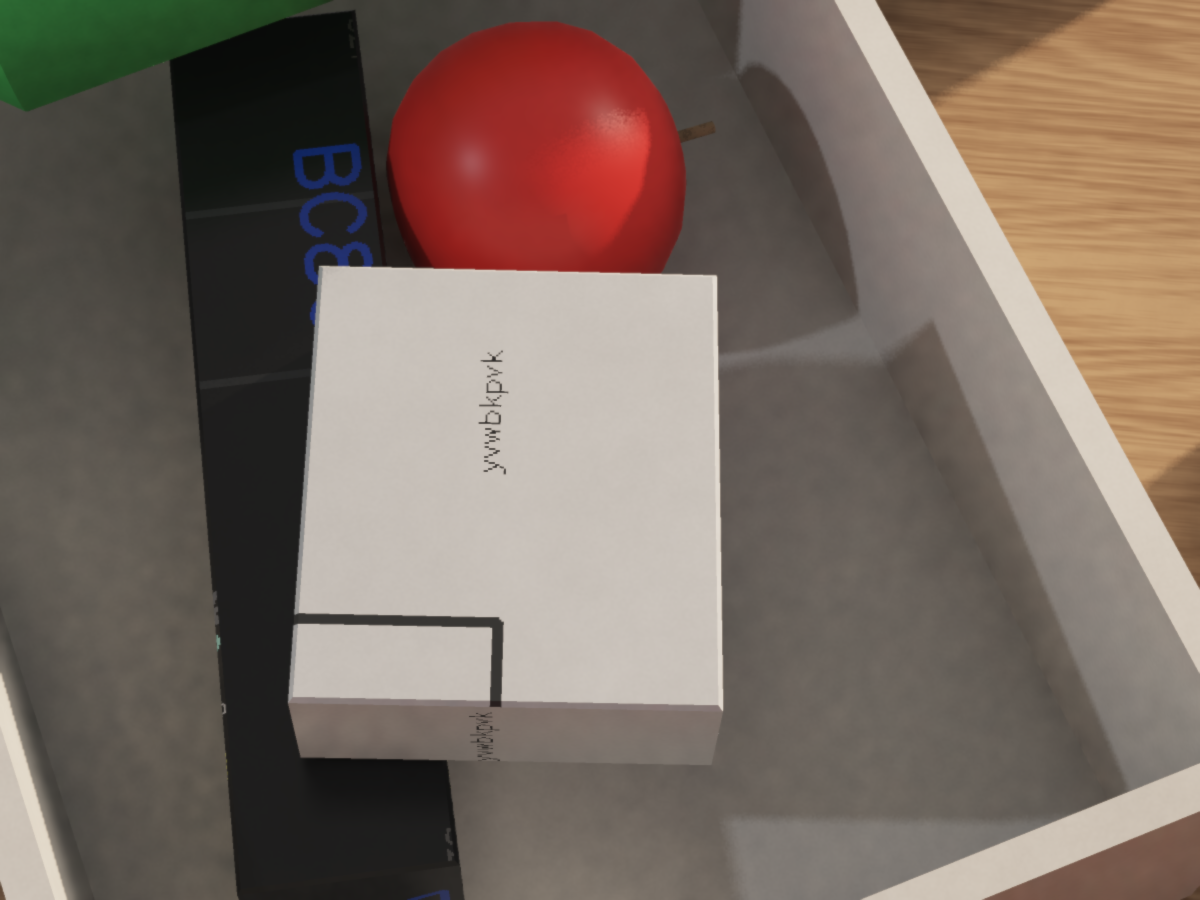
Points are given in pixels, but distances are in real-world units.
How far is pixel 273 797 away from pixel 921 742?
0.13 meters

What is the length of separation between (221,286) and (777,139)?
132mm

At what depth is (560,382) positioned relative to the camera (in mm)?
424

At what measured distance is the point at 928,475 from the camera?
49.6 centimetres

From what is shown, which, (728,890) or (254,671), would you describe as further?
(728,890)

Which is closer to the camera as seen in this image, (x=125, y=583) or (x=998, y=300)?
(x=998, y=300)

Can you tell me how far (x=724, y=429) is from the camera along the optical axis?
0.50 meters

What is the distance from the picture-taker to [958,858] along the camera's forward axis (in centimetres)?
46.1

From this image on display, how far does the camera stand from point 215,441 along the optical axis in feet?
1.47

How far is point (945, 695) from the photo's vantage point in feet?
1.56

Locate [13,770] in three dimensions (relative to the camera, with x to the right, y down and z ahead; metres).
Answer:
(-0.094, 0.052, 0.391)

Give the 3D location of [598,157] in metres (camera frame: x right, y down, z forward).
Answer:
(0.000, -0.055, 0.459)

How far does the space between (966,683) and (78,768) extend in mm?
173

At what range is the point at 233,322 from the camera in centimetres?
46.0

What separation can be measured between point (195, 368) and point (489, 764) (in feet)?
0.31

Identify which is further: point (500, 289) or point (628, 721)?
point (500, 289)

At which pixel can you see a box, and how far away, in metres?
[253, 356], 0.457 metres

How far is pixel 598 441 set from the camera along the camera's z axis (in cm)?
41.9
